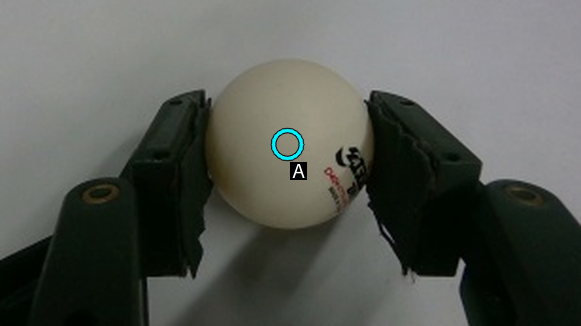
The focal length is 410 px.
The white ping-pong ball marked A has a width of 3.3 cm.
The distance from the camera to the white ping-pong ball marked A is 7.1 cm.
